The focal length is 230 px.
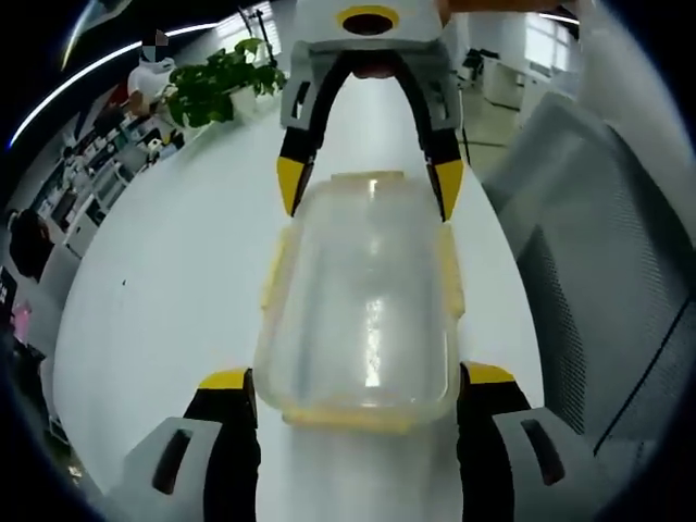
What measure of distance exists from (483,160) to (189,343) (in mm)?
2102

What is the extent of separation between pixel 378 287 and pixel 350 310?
0.03m

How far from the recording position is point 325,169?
1.064 ft

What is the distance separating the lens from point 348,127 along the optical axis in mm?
404

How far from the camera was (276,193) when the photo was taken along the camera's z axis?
1.012ft

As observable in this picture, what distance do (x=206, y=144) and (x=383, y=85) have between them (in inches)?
23.72

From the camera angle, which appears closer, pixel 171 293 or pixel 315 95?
pixel 315 95

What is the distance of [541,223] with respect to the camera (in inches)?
8.03

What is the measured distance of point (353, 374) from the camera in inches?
6.50

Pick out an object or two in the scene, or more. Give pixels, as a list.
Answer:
- clear plastic food container (364,310)

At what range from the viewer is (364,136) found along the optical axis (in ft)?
1.22

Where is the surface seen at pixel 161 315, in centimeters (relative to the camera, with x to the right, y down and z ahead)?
(-25.1, 7.0, 21.7)

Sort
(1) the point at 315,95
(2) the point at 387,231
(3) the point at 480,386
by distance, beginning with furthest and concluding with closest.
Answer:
(2) the point at 387,231 > (1) the point at 315,95 > (3) the point at 480,386

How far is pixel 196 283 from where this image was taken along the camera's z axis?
0.782 feet

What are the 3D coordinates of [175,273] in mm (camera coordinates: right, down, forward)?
(-250, 16, 253)

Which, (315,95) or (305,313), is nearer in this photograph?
(315,95)

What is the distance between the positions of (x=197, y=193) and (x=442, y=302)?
1.486ft

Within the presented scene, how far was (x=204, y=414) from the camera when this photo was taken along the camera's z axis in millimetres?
65
